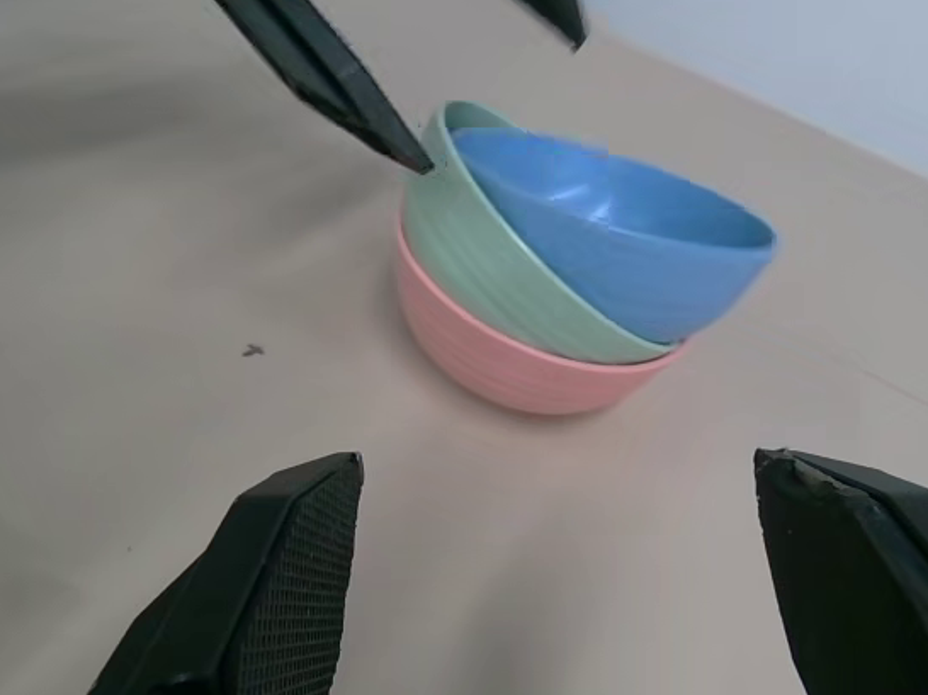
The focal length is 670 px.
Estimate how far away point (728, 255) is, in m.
0.22
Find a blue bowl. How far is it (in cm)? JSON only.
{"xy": [656, 250], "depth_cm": 21.4}
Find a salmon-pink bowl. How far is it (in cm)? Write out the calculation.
Pixel: (512, 374)
Opposite edges: (398, 291), (630, 392)
Span in the image = sqrt((630 - 398)**2 + (392 - 291)**2) = 253 px
True span ~ 9.7 cm
Depth = focal length * true span / span in the image = 670 * 9.7 / 253 = 25.7 cm
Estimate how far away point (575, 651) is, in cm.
21.5
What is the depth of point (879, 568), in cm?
6.8
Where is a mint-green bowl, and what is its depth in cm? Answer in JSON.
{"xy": [459, 238], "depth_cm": 22.8}
